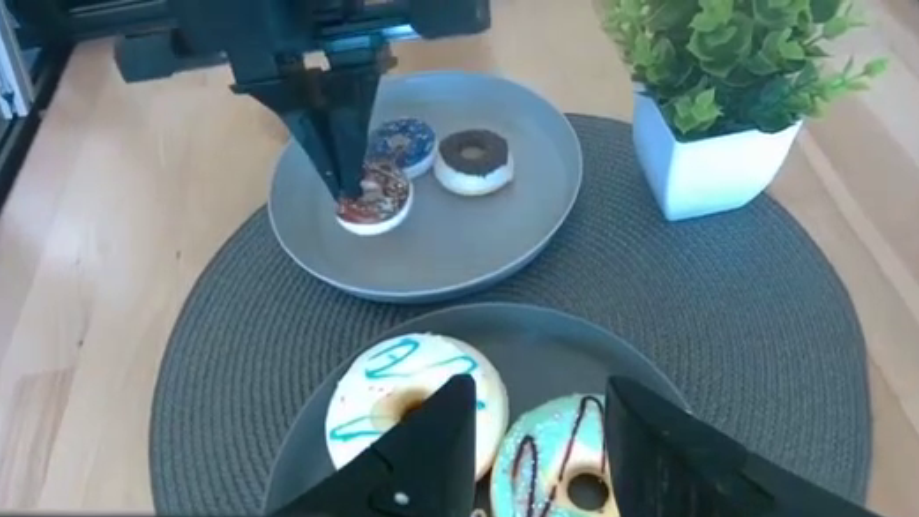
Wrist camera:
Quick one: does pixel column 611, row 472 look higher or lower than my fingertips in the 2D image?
lower
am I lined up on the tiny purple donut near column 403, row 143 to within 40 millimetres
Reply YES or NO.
NO
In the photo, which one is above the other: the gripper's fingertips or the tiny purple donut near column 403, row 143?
the tiny purple donut near column 403, row 143
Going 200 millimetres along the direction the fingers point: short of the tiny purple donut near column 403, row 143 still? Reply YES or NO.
YES
